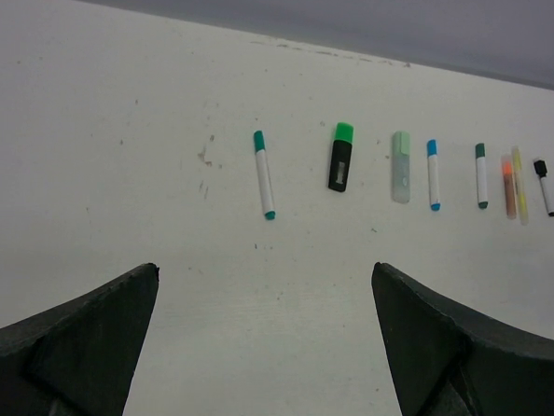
From where the picture was taken, the spot at pixel (472, 338) is about 73 millimetres away.
As far as I can tell, the spot at pixel (491, 130) is 623 millimetres from the camera.
Of the spot at pixel (19, 166) and the spot at pixel (297, 44), the one farther from the camera is the spot at pixel (297, 44).
The 3D distance between the spot at pixel (19, 166) and the spot at pixel (477, 380) comes to 453 millimetres.
